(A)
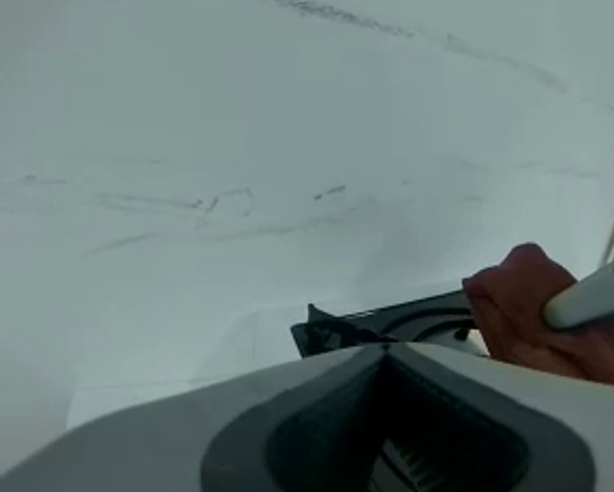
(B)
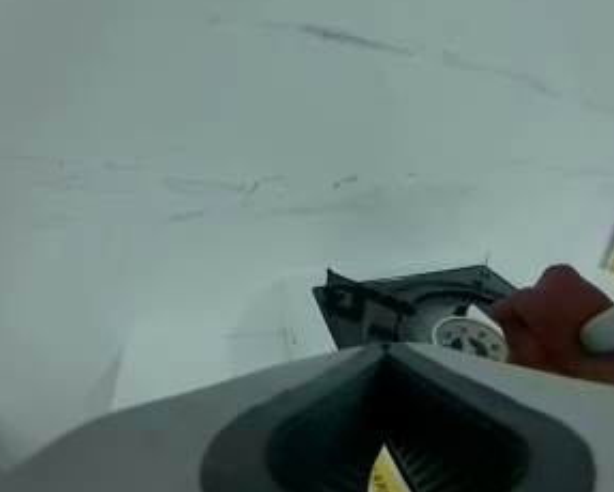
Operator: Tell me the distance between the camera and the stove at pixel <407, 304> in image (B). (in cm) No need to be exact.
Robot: 26 cm
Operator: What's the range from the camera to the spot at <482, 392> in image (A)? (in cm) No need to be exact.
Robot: 7 cm
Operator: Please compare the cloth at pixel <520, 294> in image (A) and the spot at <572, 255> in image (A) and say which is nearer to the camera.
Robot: the cloth at pixel <520, 294> in image (A)
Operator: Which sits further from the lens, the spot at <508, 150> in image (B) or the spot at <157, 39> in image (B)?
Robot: the spot at <508, 150> in image (B)
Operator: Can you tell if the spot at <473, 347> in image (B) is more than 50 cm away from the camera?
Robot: no
